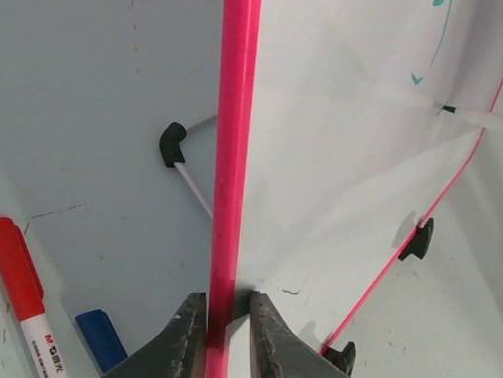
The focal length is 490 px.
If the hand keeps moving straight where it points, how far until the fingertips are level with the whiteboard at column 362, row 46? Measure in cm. Approx. 5.5 cm.
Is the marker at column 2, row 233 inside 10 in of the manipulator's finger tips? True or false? true
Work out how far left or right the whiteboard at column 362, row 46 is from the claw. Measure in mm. Approximately 40 mm right.
